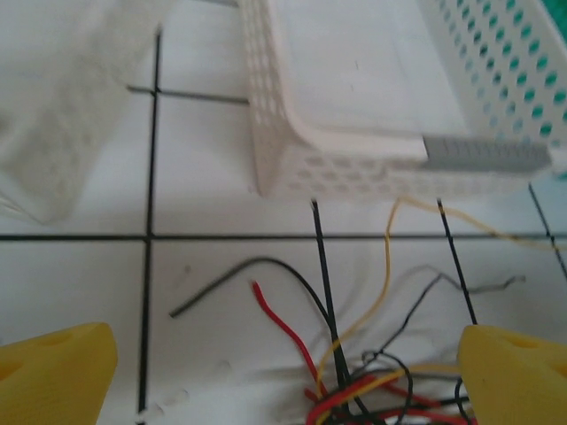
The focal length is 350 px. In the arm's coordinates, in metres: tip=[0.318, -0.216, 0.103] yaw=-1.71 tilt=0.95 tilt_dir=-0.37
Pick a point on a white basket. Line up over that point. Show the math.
White basket: pixel (383, 97)
Where the gripper would land: (227, 361)
Gap right in the picture ≈ 0.110 m
Gap up in the picture ≈ 0.197 m
Picture right, in the arm's axes = (cos(yaw), sin(yaw)) = (cos(-1.71), sin(-1.71)) = (-0.139, -0.990)
Picture up, in the arm's axes = (-sin(yaw), cos(yaw)) = (0.990, -0.139)
Move = gap right × picture right + gap up × picture up = 0.110 × (-0.139, -0.990) + 0.197 × (0.990, -0.139) = (0.180, -0.136) m
Goal = tip + move = (0.318, -0.216) + (0.180, -0.136) = (0.498, -0.352) m
Length of the move = √(0.180² + (-0.136)²) = 0.226 m
Already lined up (within 0.02 m)? 0.226 ≥ 0.02, so no
